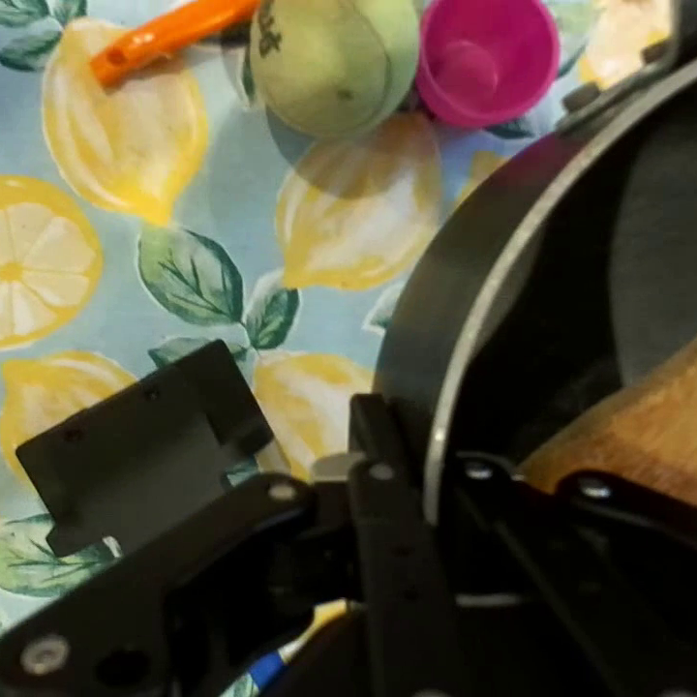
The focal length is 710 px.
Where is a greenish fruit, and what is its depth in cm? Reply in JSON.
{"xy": [335, 46], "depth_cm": 25.5}
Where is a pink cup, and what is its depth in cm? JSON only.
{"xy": [490, 49], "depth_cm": 31.5}
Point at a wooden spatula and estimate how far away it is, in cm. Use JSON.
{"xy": [683, 434], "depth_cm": 14.7}
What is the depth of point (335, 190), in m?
0.32
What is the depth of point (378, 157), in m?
0.32
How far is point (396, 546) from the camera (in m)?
0.10
